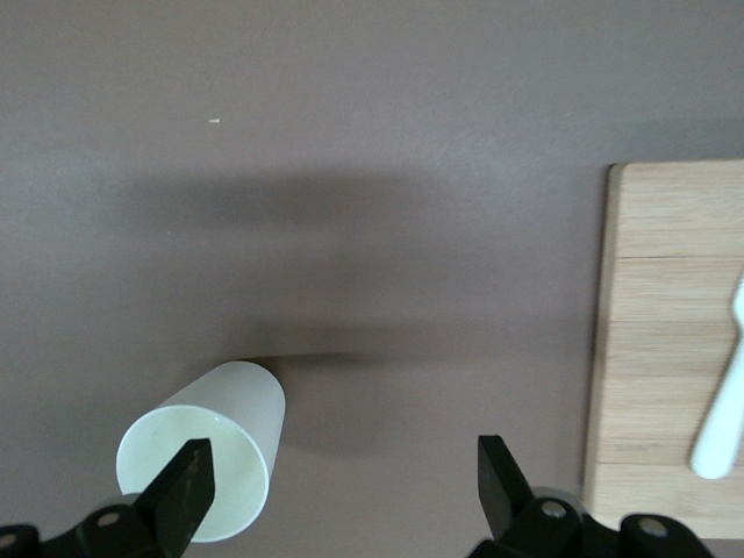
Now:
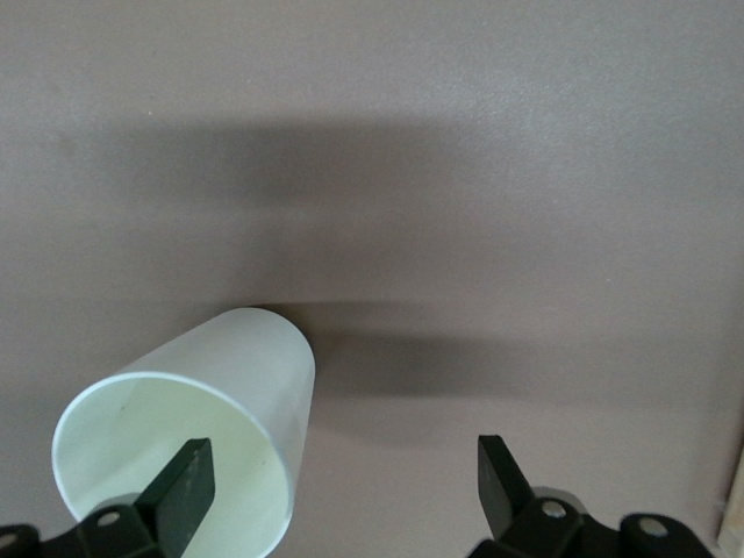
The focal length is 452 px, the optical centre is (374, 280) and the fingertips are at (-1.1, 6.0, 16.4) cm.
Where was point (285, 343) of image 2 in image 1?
[266, 386]
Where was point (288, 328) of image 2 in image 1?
[268, 376]
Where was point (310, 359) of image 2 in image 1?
[282, 398]
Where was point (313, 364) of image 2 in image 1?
[284, 400]
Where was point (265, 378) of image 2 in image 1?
[252, 408]
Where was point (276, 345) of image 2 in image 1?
[259, 387]
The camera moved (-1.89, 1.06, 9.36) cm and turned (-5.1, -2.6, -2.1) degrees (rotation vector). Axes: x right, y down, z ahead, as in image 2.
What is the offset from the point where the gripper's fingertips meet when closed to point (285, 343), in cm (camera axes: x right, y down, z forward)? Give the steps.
Same point in image 1: (266, 386)
Lens distortion: small
With the camera's turn undone = (266, 386) rotated by (5.1, 2.6, 2.1) degrees = (286, 340)
Shift in y = 340 - 343 = -3 px, too small to triangulate
Depth by eye ≈ 18.1 cm
Right of the camera = (x - centre x) * depth / focal length = (285 - 374) * 18.1 / 452 = -3.6 cm
Down from the camera = (y - centre y) * depth / focal length = (343 - 280) * 18.1 / 452 = 2.5 cm
From the fingertips = (right, down, depth) - fingertips = (-3.6, 2.5, 18.1) - (-1.1, 6.0, 16.4) = (-2.5, -3.5, 1.7) cm
Between the fingers? no
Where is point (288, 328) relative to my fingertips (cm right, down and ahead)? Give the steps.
Same point in image 1: (268, 376)
Lens distortion: small
With the camera's turn undone = (268, 376) rotated by (5.1, 2.6, 2.1) degrees = (288, 330)
Shift in y = 330 - 328 = 2 px, too small to triangulate
Depth by eye ≈ 19.5 cm
Right of the camera = (x - centre x) * depth / focal length = (288 - 374) * 19.5 / 452 = -3.7 cm
Down from the camera = (y - centre y) * depth / focal length = (328 - 280) * 19.5 / 452 = 2.1 cm
From the fingertips = (right, down, depth) - fingertips = (-3.7, 2.1, 19.5) - (-1.1, 6.0, 16.4) = (-2.6, -3.9, 3.1) cm
Between the fingers? no
